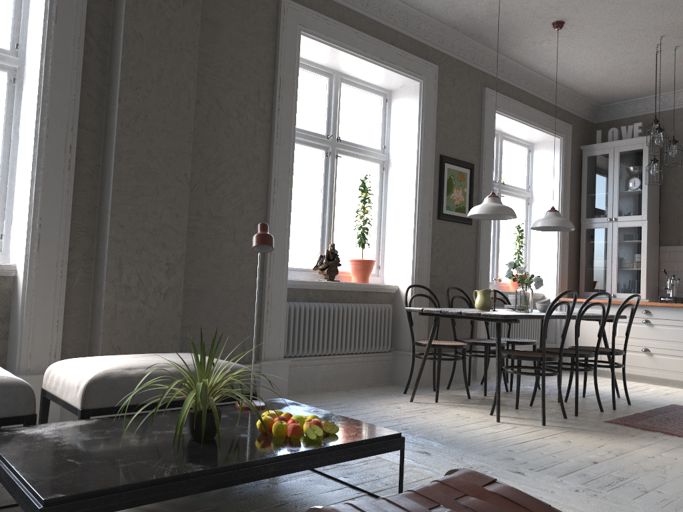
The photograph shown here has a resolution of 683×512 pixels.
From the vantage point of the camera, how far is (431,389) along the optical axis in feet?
17.1

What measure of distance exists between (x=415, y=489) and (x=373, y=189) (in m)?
9.15

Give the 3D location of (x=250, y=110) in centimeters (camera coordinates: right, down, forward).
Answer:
(-83, -103, 419)

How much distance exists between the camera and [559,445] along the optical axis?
3.44 m

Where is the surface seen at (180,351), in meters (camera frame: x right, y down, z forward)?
(-1.21, 0.62, 3.82)

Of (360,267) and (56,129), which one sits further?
(360,267)

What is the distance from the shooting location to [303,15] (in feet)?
14.7

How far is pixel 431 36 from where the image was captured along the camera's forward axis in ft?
18.0

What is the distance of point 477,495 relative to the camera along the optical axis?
1456 mm

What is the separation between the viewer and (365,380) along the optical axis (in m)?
5.19

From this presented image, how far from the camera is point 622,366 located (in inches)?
188

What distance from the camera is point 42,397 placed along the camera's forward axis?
2779 millimetres

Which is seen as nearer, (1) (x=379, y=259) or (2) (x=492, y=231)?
(1) (x=379, y=259)

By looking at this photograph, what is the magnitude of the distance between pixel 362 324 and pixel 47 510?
366 centimetres

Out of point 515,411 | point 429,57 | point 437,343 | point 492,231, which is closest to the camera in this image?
point 515,411

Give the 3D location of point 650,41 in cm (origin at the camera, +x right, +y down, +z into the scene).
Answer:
(266, -202, 554)

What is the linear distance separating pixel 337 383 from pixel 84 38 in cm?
313

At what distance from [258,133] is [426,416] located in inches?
91.3

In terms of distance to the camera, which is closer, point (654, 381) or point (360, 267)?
point (360, 267)

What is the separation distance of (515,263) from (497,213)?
52 cm

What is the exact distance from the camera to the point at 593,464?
307 cm

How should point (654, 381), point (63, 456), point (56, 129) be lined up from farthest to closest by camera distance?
point (654, 381) > point (56, 129) > point (63, 456)

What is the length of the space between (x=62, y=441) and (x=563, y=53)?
5.60 m
